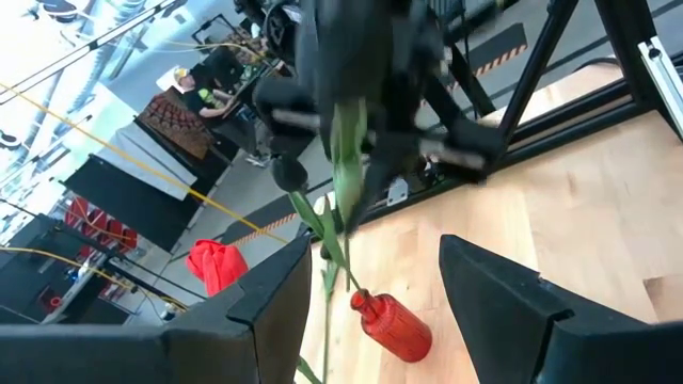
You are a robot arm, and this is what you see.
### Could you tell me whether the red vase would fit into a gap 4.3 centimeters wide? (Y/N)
N

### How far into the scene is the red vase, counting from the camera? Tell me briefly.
43.0 centimeters or so.

